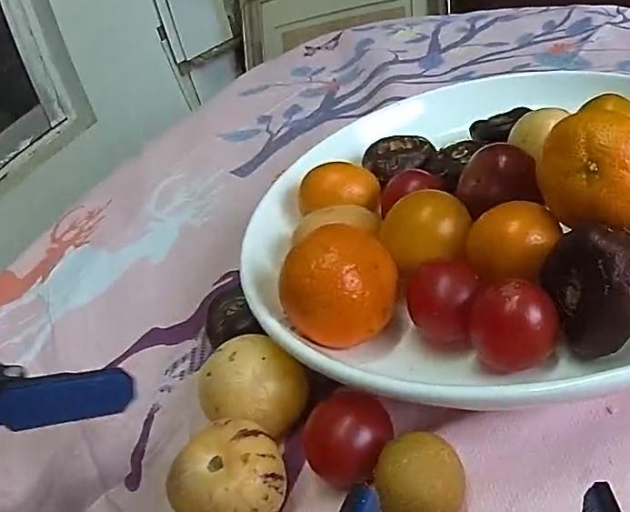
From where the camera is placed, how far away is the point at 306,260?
198 millimetres

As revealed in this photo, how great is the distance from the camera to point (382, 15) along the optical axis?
4.219ft

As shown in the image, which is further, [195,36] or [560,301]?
[195,36]

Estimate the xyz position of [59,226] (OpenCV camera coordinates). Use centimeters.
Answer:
(-24.8, -3.7, 50.1)

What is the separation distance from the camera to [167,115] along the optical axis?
1517 mm

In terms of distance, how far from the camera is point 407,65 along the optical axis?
525 millimetres

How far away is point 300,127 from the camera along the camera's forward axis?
1.563 ft

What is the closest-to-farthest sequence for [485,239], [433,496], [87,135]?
[433,496], [485,239], [87,135]

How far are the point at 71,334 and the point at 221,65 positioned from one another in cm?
142.8

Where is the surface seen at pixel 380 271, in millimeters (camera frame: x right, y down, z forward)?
(23, 6, 198)

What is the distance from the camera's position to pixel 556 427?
16.0 centimetres

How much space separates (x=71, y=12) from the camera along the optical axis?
1250 millimetres

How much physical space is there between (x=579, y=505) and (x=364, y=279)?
0.336ft

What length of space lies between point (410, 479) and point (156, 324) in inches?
7.89

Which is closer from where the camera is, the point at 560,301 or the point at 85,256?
the point at 560,301

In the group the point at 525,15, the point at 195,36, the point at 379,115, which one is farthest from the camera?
the point at 195,36

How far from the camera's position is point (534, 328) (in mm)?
161

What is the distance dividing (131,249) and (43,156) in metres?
1.082

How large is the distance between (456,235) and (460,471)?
9.3 centimetres

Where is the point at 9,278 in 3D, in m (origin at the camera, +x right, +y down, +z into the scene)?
(-0.283, 0.006, 0.458)

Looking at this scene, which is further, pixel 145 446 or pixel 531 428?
pixel 145 446

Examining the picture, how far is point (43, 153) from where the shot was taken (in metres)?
1.291

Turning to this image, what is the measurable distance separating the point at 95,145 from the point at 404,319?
1.353 metres
